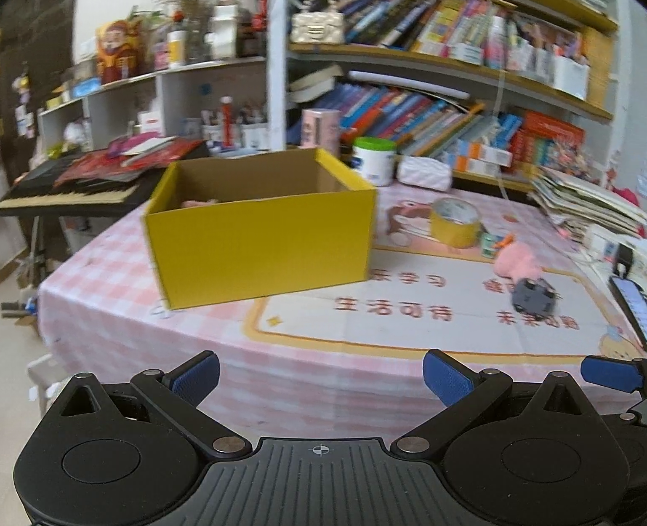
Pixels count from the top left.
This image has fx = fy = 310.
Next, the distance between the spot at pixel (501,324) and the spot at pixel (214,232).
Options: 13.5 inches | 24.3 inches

13.5 inches

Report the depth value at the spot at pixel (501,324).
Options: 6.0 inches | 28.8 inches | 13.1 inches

13.1 inches

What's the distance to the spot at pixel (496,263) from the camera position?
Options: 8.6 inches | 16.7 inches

16.7 inches

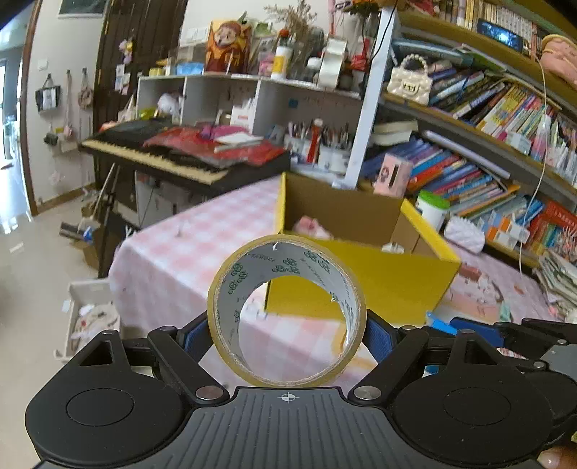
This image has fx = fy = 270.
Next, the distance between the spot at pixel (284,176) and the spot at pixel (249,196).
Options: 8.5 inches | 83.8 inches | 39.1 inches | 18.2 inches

8.5 inches

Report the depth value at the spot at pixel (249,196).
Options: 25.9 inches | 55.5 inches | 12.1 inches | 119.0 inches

25.9 inches

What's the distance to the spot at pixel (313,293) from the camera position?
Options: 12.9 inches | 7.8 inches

12.9 inches

